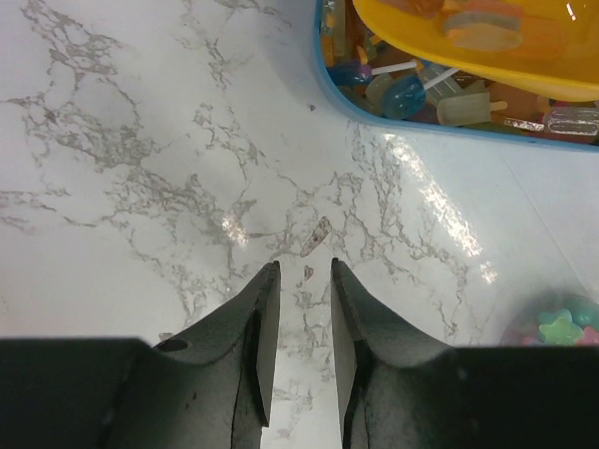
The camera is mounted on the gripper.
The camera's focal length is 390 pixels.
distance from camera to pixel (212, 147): 8.3 in
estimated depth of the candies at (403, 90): 7.1 in
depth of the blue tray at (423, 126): 7.1 in
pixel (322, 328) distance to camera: 9.4 in
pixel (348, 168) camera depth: 8.6 in
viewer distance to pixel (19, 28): 7.7 in
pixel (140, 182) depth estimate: 8.4 in
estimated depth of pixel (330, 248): 9.0 in
